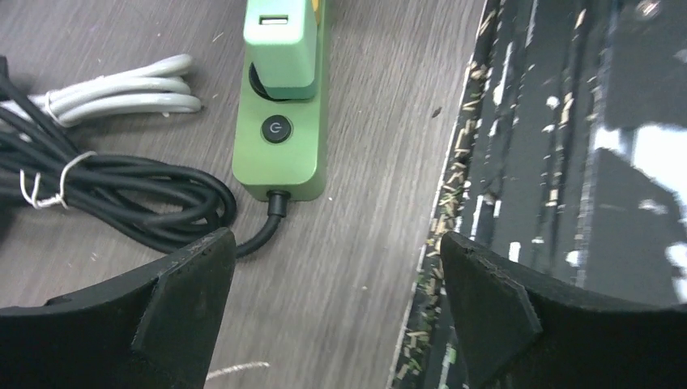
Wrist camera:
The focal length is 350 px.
Need the left-right offset of the teal USB plug wrt the fingertips. Use m.
0.024 to the left
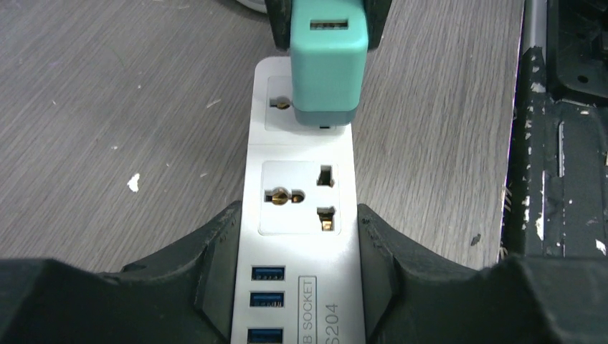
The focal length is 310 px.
Need the left-right offset of the teal USB plug wrt the fingertips. Use m.
0.010 to the right
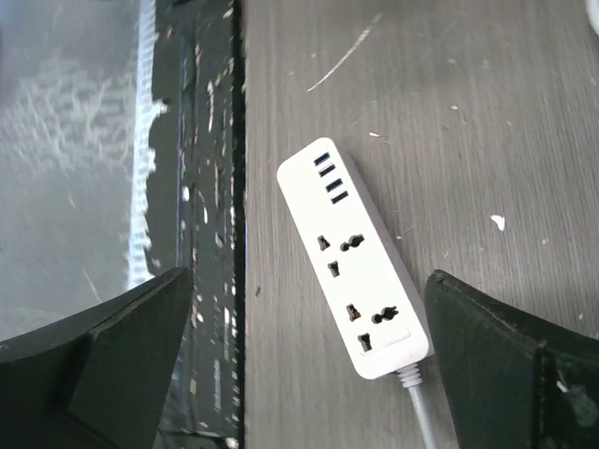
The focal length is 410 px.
Need the left-right offset of the plug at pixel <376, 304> wrt the fingertips. Use m.
0.042 to the right
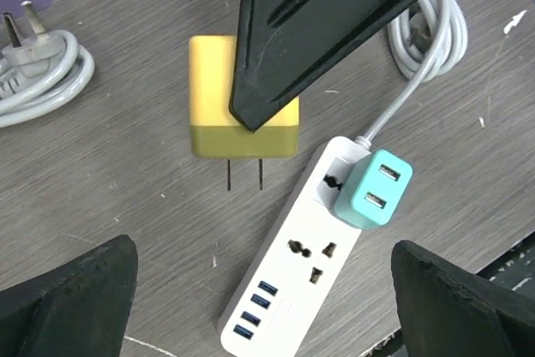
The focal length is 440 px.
Need the left-right offset of the white power strip at pixel <275, 305> wrt the fingertips. Use m.
0.006 to the right
